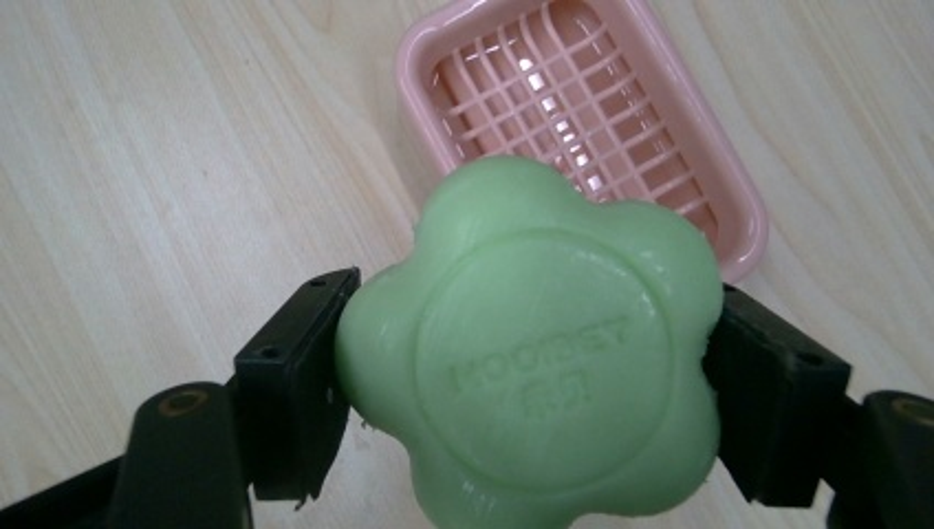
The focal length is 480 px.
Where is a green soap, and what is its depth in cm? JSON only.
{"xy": [523, 338], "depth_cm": 6.8}
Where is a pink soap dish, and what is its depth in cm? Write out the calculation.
Location: (549, 82)
Edges: (405, 35), (739, 161)
Size in pixels = sqrt((739 - 405)**2 + (161 - 35)**2) = 357 px
Real size ~ 11.3 cm
Distance = focal length * real size / size in pixels = 480 * 11.3 / 357 = 15.2 cm
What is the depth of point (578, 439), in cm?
6.9
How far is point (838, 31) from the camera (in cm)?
18.6
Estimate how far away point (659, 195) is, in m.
0.166
